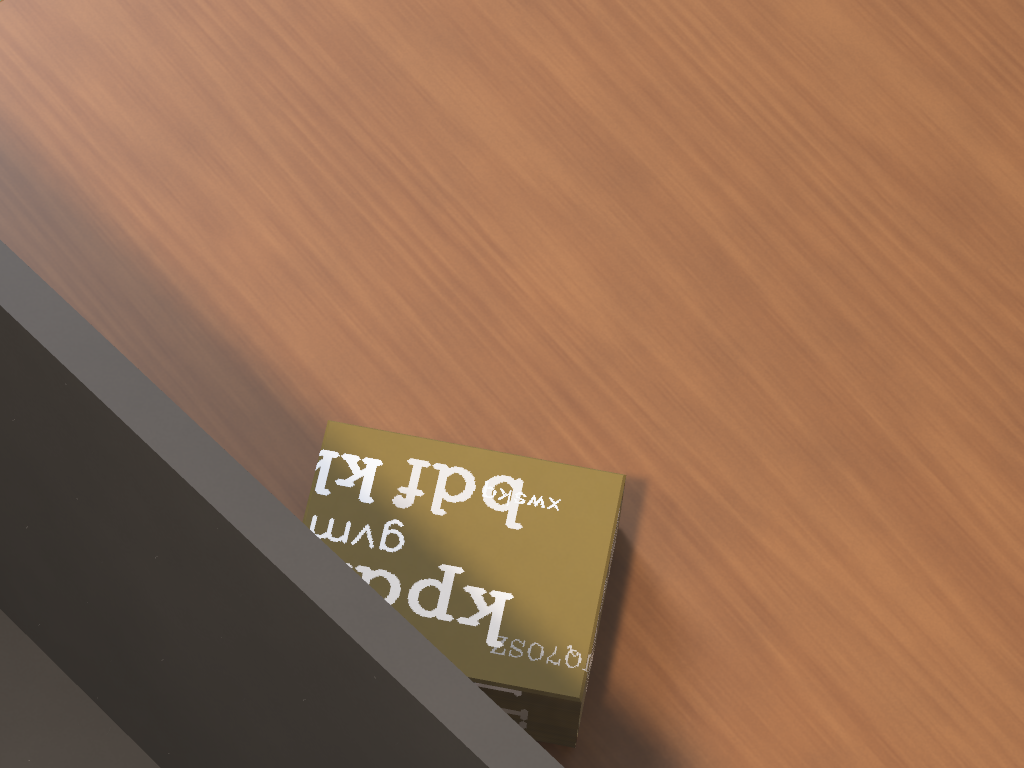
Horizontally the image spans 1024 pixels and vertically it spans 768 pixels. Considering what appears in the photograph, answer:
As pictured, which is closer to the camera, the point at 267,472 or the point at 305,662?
the point at 305,662

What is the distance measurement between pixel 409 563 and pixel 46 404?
147 mm

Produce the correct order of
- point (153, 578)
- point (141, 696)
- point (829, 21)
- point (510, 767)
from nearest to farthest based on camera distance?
1. point (510, 767)
2. point (153, 578)
3. point (141, 696)
4. point (829, 21)

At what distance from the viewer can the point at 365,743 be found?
2.749 ft

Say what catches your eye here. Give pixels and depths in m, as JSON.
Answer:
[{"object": "box", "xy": [479, 558], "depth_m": 0.979}]

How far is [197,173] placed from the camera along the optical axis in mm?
1075

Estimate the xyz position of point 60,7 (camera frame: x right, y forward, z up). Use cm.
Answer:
(-13.5, 110.5, 11.2)

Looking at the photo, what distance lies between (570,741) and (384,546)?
7.1 cm

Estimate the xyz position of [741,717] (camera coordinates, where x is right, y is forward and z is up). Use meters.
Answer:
(0.061, 0.989, -0.089)

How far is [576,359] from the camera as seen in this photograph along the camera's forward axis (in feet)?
3.435

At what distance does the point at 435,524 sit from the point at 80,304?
13.5 centimetres

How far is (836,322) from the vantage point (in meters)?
1.058

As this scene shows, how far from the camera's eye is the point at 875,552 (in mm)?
1018

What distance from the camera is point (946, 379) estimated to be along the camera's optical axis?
104.9 centimetres

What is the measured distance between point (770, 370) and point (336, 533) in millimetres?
144

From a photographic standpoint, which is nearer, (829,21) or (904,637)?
(904,637)

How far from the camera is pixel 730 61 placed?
3.629 feet

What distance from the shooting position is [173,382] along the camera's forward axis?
1.036m
